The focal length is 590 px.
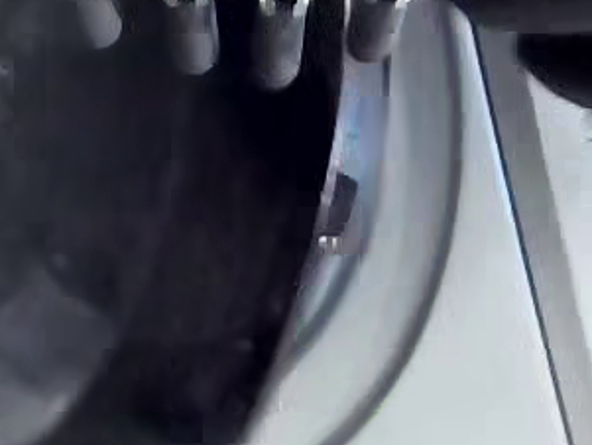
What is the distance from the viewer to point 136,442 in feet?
0.704

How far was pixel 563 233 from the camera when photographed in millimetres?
183

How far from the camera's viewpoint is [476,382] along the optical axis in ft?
0.691

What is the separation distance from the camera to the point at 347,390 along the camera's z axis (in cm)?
23.8

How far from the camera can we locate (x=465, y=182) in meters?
0.193

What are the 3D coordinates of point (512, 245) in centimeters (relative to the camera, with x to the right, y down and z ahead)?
(7.0, 0.7, 19.1)

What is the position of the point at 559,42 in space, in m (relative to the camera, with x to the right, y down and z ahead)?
(0.036, -0.025, 0.078)

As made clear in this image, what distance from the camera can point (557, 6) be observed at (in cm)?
7.3

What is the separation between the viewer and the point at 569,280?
0.185m

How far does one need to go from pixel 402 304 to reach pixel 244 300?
58mm

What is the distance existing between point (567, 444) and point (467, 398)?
33 millimetres

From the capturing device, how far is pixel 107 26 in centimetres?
14.1

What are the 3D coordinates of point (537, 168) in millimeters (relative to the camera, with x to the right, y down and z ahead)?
(75, -17, 182)

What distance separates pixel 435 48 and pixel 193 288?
0.114 m

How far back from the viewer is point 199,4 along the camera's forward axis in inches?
4.94
